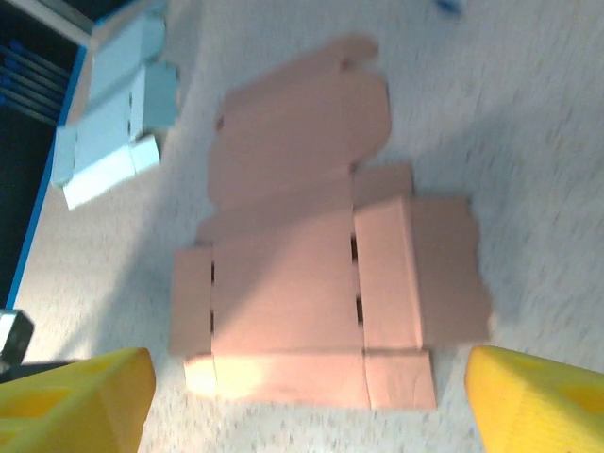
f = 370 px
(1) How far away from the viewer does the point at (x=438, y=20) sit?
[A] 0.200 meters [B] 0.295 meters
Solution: B
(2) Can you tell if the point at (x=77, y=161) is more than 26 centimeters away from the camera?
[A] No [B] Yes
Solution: B
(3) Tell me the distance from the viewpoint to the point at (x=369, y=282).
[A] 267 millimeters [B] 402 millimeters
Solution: A
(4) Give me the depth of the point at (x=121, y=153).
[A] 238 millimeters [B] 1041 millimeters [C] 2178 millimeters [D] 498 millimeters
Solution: D
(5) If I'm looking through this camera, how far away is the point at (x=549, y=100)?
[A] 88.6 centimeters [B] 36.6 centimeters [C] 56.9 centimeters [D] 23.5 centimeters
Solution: D
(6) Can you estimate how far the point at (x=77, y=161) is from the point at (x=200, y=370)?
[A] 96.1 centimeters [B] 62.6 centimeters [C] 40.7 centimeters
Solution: C
